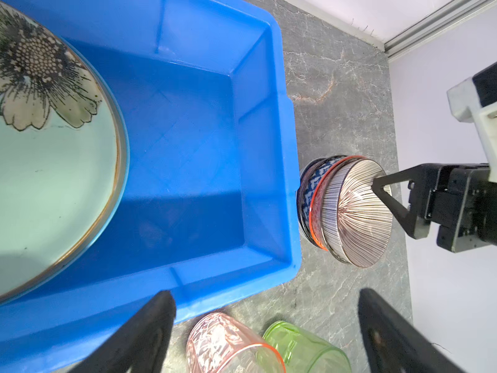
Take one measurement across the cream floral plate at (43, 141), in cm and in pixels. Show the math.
Physical size ~ 17.1 cm
Edge pixels: (43, 27), (43, 280)
Size in the image = 280 - 27 = 253 px
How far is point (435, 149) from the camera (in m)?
0.476
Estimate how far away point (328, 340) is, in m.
0.352
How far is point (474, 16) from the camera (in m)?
0.430
